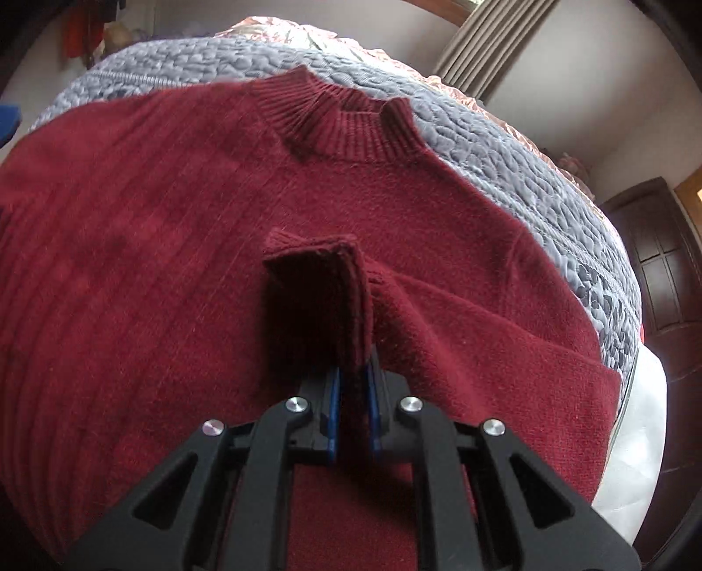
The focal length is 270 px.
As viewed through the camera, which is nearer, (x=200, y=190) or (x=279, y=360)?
(x=279, y=360)

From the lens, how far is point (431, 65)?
1026 mm

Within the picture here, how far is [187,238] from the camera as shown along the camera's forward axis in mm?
129

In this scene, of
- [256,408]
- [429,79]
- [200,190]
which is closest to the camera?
[256,408]

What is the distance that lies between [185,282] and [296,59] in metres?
0.274

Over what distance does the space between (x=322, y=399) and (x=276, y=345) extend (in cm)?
3.2

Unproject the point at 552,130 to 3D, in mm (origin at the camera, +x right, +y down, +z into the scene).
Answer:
(1257, -992, 1125)

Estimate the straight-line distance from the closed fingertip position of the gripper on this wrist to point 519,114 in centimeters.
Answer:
180.1

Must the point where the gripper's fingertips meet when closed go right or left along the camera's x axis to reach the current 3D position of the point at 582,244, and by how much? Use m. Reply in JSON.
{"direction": "right", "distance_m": 0.259}

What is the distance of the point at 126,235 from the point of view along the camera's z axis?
0.379ft

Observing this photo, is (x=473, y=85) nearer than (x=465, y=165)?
No

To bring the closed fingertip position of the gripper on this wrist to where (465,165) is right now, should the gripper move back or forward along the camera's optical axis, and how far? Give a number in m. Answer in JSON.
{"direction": "forward", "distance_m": 0.072}

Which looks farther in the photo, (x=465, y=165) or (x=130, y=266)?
(x=465, y=165)

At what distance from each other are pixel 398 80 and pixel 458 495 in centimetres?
33.1

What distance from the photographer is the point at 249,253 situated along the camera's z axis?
0.434 feet

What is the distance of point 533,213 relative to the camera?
8.22 inches

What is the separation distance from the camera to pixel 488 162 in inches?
8.28

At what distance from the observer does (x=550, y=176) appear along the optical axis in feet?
0.785

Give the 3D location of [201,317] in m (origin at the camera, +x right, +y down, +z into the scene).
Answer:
(-0.068, 0.014, 0.106)

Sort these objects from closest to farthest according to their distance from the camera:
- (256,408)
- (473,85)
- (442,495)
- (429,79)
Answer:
(442,495) → (256,408) → (429,79) → (473,85)

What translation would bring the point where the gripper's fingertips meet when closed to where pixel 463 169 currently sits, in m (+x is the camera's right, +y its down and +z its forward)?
(0.093, -0.137, 0.071)

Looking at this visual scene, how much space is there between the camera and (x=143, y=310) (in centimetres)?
10.7

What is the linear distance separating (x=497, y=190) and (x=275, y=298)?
203mm

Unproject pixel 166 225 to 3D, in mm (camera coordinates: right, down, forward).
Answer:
(-111, -37, 128)

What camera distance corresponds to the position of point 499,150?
0.725 ft

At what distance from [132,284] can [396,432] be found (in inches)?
5.78
